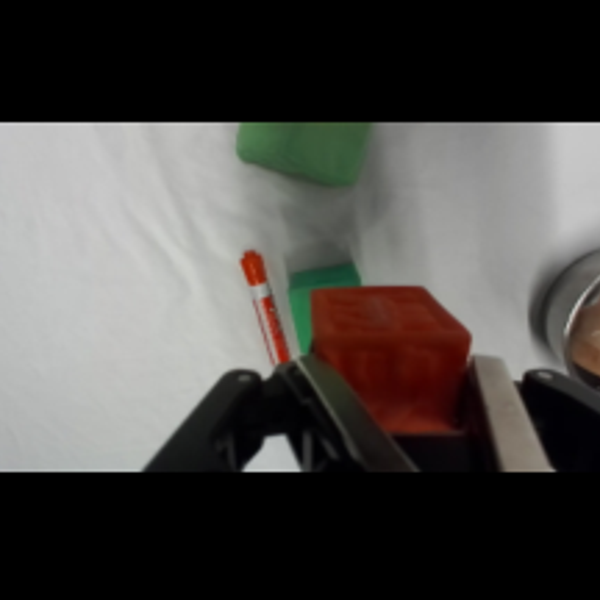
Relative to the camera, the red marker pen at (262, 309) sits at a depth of 296 millimeters.
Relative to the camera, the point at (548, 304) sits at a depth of 287 millimeters.
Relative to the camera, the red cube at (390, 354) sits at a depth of 110 millimeters.
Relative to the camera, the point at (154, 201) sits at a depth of 286 millimeters.
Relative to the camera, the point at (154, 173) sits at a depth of 279 millimeters.
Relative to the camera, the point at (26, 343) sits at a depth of 334 millimeters.
